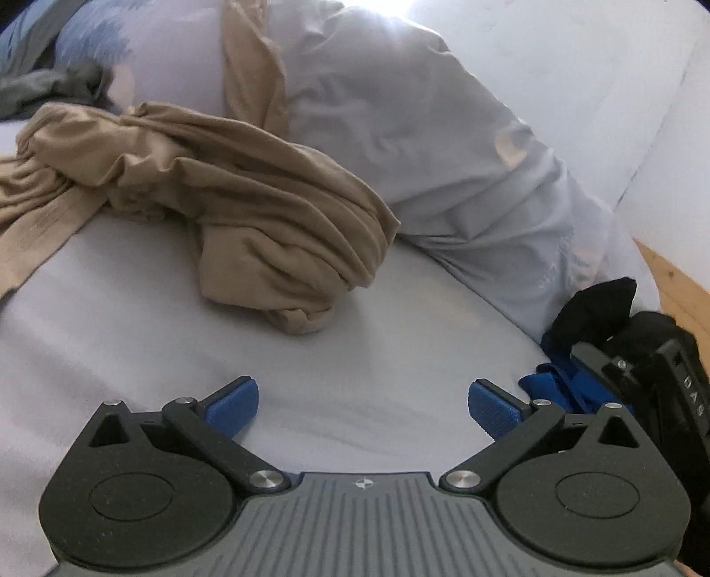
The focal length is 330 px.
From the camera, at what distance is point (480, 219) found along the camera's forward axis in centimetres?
45.0

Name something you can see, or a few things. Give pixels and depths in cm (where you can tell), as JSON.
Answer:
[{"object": "white bed sheet", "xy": [132, 346], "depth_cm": 12.1}, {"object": "crumpled tan garment", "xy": [249, 213], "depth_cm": 17.5}, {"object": "pale lavender duvet", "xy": [443, 147], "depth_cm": 40.7}, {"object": "wooden headboard", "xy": [674, 284]}, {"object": "grey cloth", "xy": [53, 89]}]

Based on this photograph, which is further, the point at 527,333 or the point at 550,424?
the point at 527,333

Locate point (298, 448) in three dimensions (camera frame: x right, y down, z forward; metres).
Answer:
(-0.030, 0.064, 0.137)

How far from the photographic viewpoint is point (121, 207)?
16.5 cm

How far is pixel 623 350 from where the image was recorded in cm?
42.2

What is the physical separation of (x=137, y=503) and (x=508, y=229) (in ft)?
1.680

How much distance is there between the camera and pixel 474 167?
42.2 centimetres

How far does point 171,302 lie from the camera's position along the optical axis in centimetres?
15.5

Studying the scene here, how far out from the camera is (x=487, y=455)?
2.65 inches

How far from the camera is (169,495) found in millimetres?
47

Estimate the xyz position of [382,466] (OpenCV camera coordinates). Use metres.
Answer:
(0.008, 0.080, 0.153)

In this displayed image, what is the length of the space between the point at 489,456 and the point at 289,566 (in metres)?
0.050

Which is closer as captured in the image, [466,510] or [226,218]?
[466,510]

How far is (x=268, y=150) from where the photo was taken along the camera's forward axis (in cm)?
16.9

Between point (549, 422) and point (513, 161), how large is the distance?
493 millimetres

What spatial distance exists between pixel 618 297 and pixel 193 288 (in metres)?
0.586

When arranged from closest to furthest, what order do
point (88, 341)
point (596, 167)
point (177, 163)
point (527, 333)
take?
point (88, 341), point (177, 163), point (527, 333), point (596, 167)
